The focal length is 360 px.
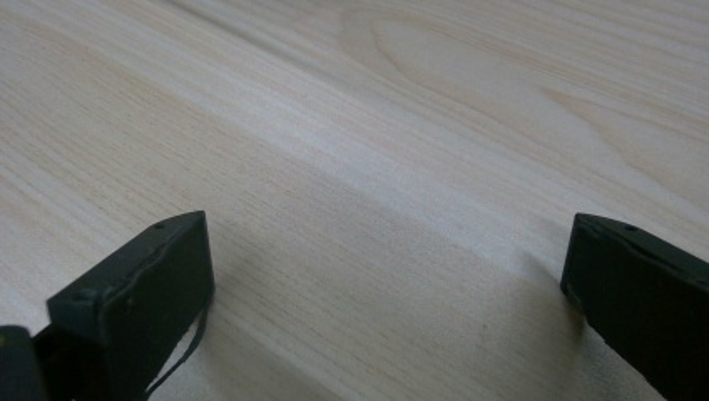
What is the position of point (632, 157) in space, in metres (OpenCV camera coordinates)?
(0.091, -0.014, 0.117)

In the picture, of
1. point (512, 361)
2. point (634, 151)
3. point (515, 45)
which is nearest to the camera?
point (512, 361)

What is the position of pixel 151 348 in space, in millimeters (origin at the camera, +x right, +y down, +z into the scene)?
(-34, 25, 61)

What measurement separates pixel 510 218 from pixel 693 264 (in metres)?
0.05

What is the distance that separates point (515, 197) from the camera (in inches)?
4.36

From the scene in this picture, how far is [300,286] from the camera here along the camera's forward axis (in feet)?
0.32

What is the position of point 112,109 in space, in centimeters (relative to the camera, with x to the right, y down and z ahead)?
(-8.4, -3.2, 12.6)

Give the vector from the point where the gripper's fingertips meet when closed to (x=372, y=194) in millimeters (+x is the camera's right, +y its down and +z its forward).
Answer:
(-3, -8, -1)

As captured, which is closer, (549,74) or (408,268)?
(408,268)

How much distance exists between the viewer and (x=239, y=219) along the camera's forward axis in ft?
0.35

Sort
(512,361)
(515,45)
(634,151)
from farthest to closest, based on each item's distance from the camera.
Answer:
1. (515,45)
2. (634,151)
3. (512,361)

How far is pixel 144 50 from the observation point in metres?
0.14

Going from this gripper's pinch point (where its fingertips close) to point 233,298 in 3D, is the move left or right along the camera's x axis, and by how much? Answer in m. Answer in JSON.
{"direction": "left", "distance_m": 0.041}

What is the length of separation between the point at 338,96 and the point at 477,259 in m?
0.07

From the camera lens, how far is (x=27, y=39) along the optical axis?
142 millimetres

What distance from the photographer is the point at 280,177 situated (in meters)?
0.11

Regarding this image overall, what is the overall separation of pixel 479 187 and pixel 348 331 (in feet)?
0.19

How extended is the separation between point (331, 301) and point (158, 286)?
0.149 feet

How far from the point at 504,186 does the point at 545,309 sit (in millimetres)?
38

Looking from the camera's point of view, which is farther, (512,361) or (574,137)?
(574,137)

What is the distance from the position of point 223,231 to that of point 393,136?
0.202 feet

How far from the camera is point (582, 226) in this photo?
3.08 inches

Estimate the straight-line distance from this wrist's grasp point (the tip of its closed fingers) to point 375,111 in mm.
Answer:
40

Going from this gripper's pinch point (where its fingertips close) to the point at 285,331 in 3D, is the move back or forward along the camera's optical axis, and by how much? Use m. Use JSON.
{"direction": "back", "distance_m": 0.019}

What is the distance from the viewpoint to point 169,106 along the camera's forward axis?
0.417 feet

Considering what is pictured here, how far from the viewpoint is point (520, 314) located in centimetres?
9.5
